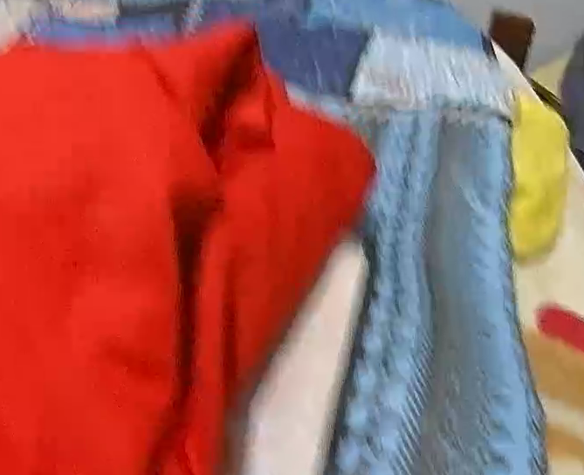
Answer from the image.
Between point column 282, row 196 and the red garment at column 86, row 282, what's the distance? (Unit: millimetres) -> Close to 91 millimetres.
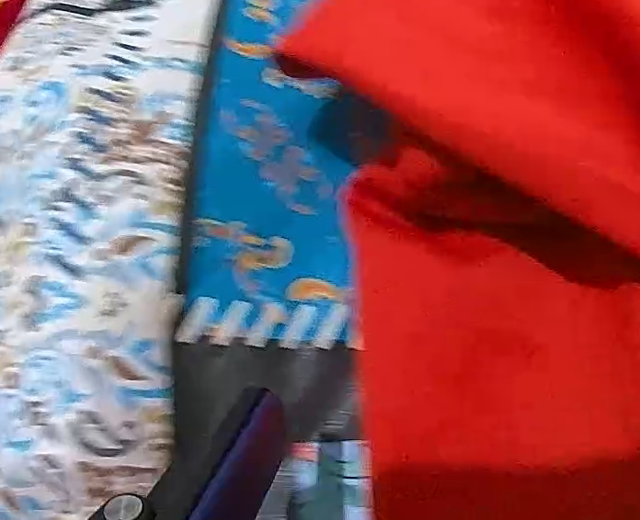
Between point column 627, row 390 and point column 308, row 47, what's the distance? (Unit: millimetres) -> Close to 124 millimetres.
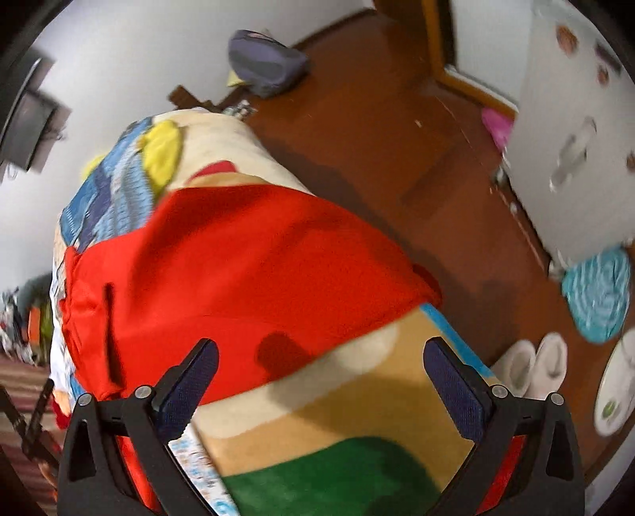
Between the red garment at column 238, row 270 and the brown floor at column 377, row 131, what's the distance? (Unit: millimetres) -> Close to 838 millimetres.
